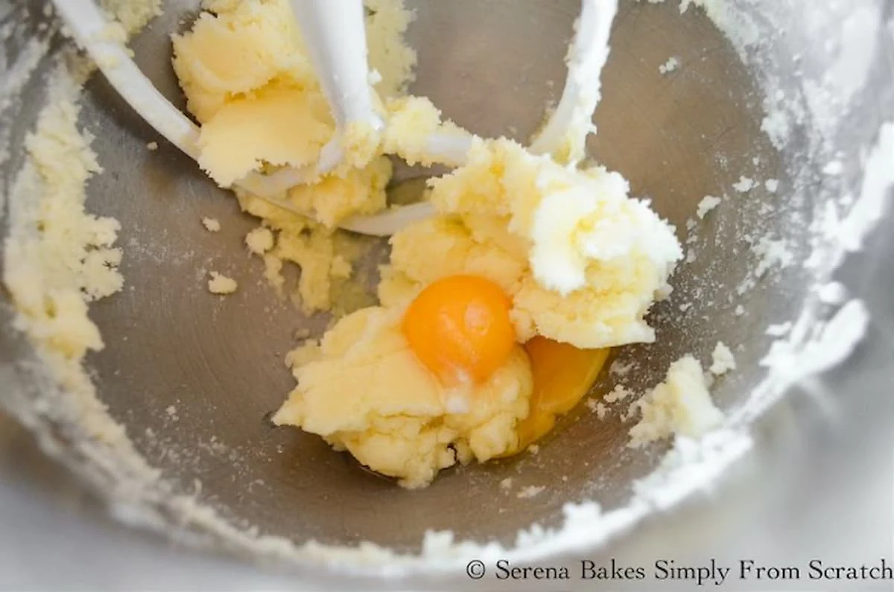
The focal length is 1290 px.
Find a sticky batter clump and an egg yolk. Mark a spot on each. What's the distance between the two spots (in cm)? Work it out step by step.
Sticky batter clump: at (546, 287), depth ~ 37.9 cm
Egg yolk: at (556, 384), depth ~ 41.4 cm
Gap across the image ~ 3.2 cm
Depth gap = 41.4 - 37.9 = 3.5 cm
Distance = sqrt(gap across the image**2 + depth gap**2) = sqrt(3.2**2 + 3.5**2) = 4.7 cm
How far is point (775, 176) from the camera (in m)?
0.40
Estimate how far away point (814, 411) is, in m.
0.36
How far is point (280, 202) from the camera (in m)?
0.44
